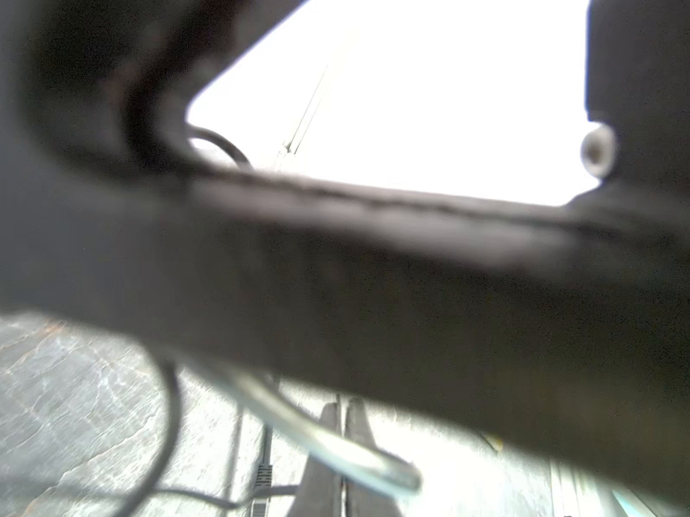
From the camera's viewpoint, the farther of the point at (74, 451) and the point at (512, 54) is the point at (512, 54).
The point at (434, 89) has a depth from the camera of 0.523 meters.
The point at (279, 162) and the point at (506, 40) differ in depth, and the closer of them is the point at (506, 40).
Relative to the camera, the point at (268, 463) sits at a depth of 0.242 meters.
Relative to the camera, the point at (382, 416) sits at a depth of 0.337 meters.
